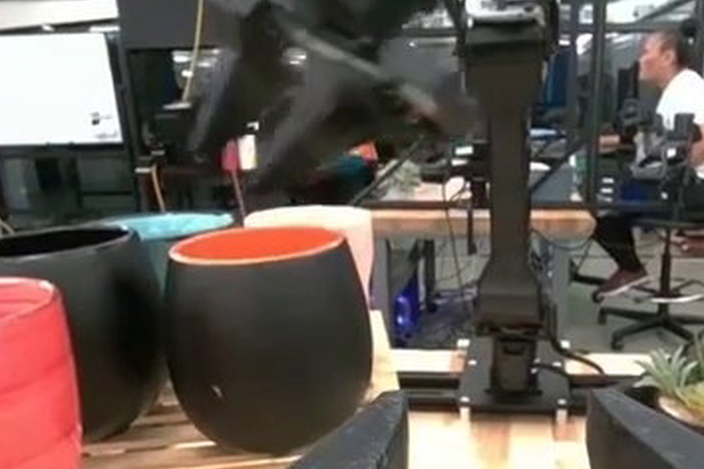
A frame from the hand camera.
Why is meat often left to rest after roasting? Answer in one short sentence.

Resting helps the meat keep its juices when it is cut.

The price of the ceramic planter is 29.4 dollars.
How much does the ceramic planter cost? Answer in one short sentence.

The ceramic planter costs 29.4 dollars.

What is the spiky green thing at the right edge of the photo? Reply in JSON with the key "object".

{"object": "plant"}

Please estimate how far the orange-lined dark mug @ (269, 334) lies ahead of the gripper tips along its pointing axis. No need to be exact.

It's 0.19m.

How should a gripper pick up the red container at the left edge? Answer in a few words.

Gently, by its rim.

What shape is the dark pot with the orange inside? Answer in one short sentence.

It is rounded like a barrel, with a wide, open, circular top.

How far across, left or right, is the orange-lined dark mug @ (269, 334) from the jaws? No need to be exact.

0.09m to the left, roughly.

